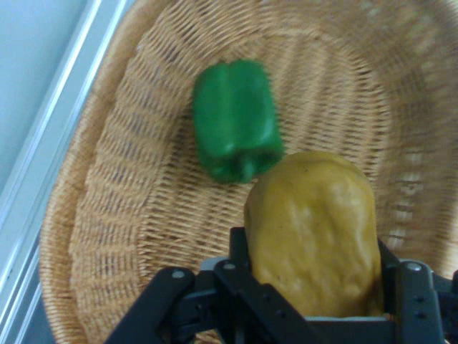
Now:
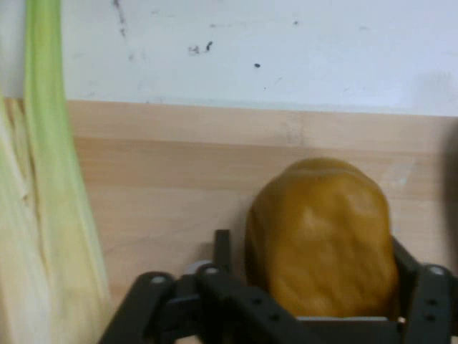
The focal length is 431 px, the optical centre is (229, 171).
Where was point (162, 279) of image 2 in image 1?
on the gripper
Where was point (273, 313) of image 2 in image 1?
on the gripper
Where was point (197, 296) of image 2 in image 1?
moved
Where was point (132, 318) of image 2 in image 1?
on the gripper
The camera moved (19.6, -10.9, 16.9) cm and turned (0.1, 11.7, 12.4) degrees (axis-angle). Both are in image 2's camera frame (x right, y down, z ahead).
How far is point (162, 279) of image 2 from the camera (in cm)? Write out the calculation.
Match in image 1: it moves with the camera, so can't triangulate
Depth ≈ 12.9 cm
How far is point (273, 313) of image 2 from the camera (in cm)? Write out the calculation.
Match in image 1: it moves with the camera, so can't triangulate
Depth ≈ 10.4 cm
